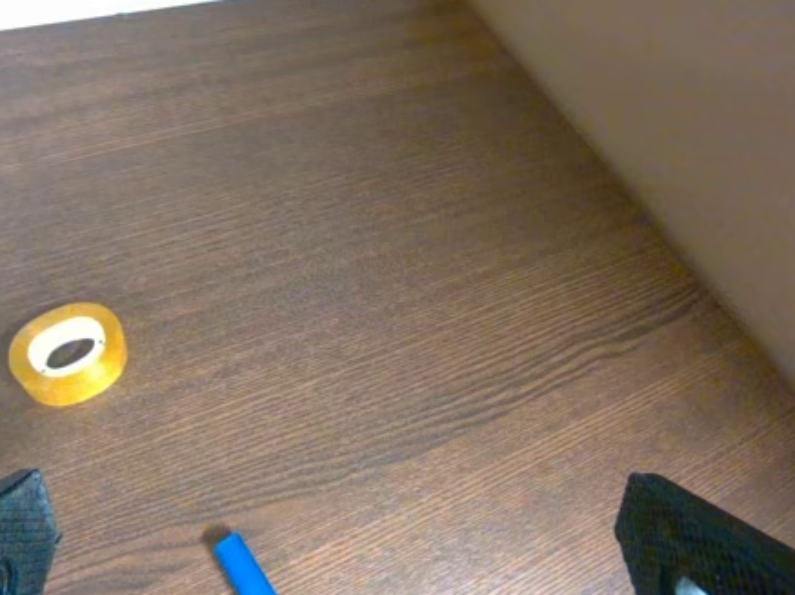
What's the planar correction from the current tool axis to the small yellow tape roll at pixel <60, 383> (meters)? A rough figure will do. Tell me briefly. Go 0.15 meters left and 0.11 meters down.
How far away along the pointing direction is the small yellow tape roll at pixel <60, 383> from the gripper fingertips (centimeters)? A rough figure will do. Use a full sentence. Measured along the approach axis, the fingertips are short of the small yellow tape roll at pixel <60, 383> by 19 centimeters.
